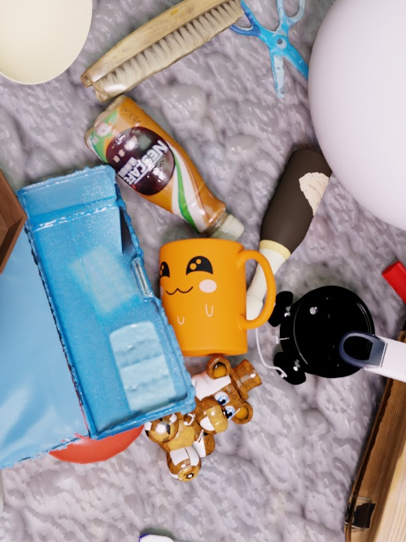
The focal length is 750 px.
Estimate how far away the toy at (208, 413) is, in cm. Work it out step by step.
Endpoints: (254, 367), (166, 457)
Actual size ≈ 11.2 cm
Size in the image = √((254 - 166)² + (457 - 367)²) = 126 px
Depth = focal length · actual size / size in the image = 750 · 11.2 / 126 = 66.7 cm
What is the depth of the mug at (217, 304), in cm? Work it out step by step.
Endpoints: (159, 292), (276, 292)
Actual size ≈ 10.3 cm
Size in the image = 276 - 159 = 117 px
Depth = focal length · actual size / size in the image = 750 · 10.3 / 117 = 66.0 cm
